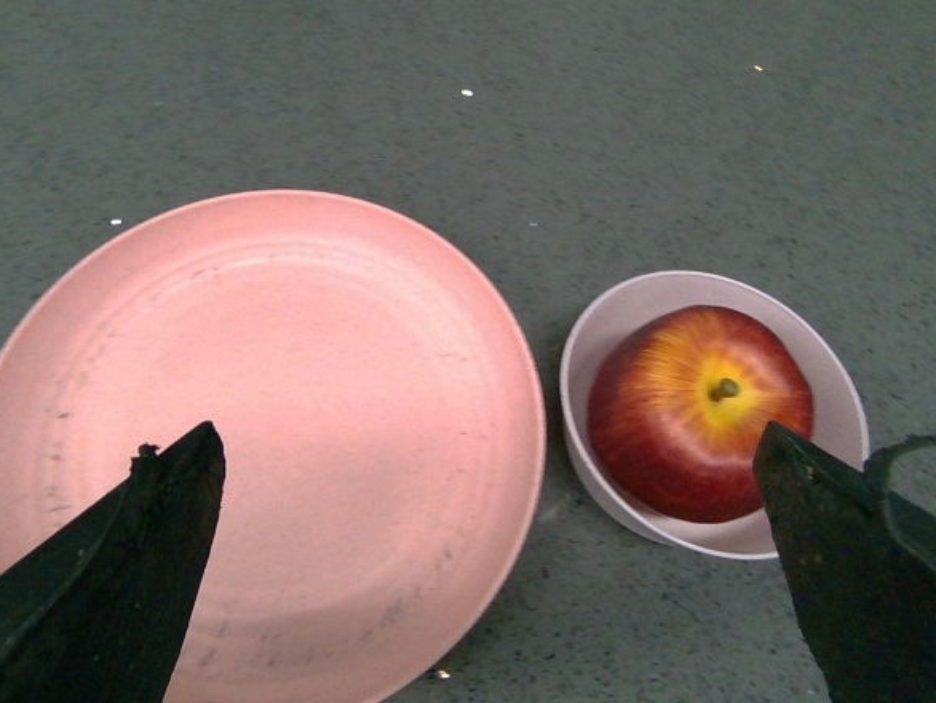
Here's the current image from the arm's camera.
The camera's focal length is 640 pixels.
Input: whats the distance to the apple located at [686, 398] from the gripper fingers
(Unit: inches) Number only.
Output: 5.6
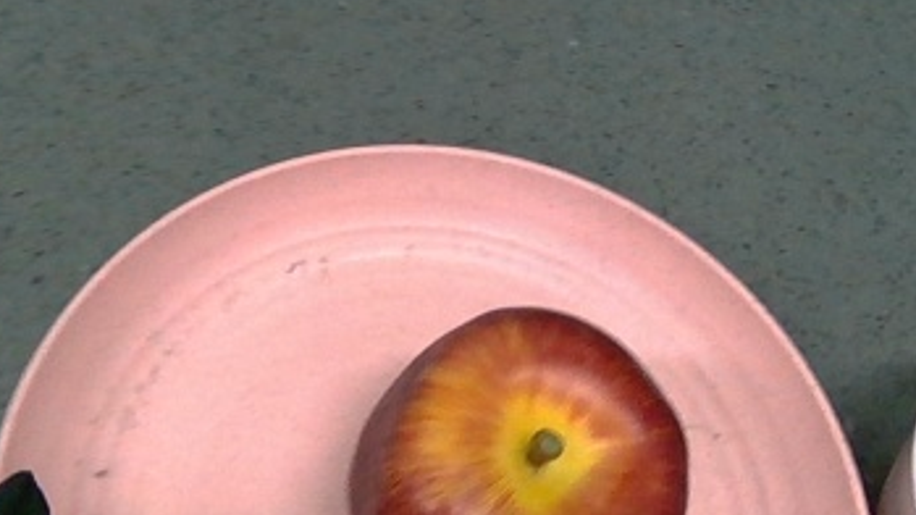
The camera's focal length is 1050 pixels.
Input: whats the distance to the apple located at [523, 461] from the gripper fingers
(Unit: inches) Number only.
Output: 4.8
